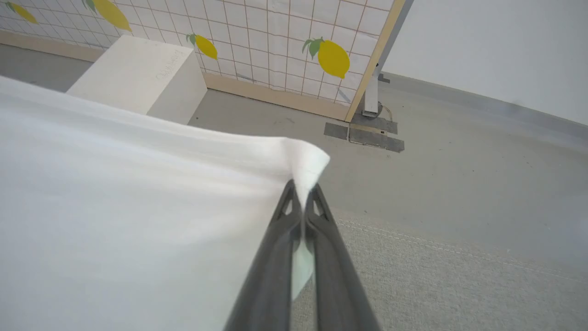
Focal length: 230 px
Prompt: I need to know: is the point at (468, 45) over 100 cm from the camera? True or false?
Response: False

Prompt: Tell me which of the point at (424, 225) and the point at (502, 120) sits nearer to the lens.
Response: The point at (424, 225)

Prompt: How far away does the point at (419, 114) sit from the point where this was shot? Roughly is fine.
Response: 75 cm

Prompt: Tell me the distance from the viewpoint to the point at (251, 105). Roughly is fine.
Response: 72 cm

Prompt: depth from camera for the point at (483, 80)
Roughly is fine.
Response: 67 cm

